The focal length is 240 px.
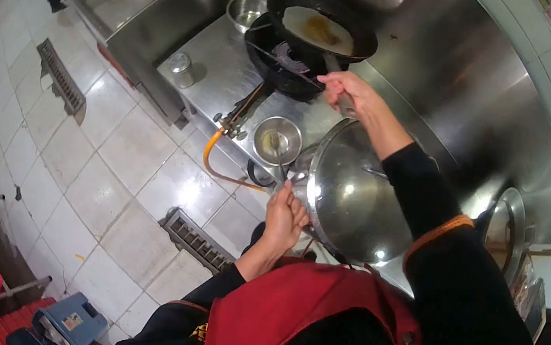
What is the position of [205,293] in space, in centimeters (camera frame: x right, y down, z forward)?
(-11.5, 20.6, 35.9)

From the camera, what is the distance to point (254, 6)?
0.670m

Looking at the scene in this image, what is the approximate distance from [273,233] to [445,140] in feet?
2.830

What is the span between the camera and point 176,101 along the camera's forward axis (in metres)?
0.989

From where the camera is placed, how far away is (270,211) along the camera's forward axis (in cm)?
40.3

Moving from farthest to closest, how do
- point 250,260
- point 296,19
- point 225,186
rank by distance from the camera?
point 225,186, point 296,19, point 250,260

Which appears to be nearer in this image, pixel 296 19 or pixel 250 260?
pixel 250 260

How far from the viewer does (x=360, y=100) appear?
35.9 cm

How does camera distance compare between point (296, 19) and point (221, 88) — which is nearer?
point (296, 19)

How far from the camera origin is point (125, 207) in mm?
1196

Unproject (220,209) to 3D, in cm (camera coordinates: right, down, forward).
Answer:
(-29.7, 20.4, 129.7)

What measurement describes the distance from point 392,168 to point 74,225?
166.0 cm

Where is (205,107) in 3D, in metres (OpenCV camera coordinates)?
(-0.209, -0.192, 0.682)

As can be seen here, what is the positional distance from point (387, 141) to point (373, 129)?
0.098 feet

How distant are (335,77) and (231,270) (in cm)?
36.7

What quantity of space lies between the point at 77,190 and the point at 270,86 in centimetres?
136.4

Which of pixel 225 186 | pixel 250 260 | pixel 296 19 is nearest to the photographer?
pixel 250 260

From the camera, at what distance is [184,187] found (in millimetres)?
1252

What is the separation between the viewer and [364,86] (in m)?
0.358

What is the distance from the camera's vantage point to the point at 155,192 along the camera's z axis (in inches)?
48.61

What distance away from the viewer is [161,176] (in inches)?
49.16

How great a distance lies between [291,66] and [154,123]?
973mm

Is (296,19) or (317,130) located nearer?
(296,19)
